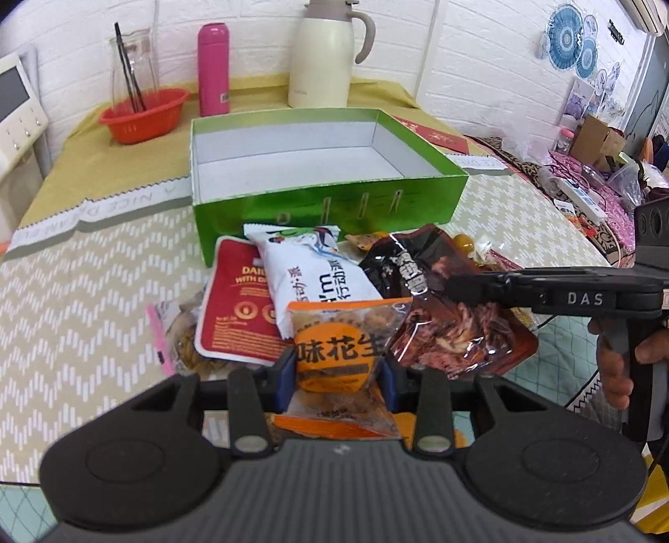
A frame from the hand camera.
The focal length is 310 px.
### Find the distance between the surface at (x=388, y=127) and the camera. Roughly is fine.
42 centimetres.

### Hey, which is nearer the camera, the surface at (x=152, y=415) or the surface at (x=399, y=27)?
The surface at (x=152, y=415).

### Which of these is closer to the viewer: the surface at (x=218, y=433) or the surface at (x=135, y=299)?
The surface at (x=218, y=433).

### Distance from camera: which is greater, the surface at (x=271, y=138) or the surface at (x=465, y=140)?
The surface at (x=465, y=140).

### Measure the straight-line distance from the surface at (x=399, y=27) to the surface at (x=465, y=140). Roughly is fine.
35 centimetres.

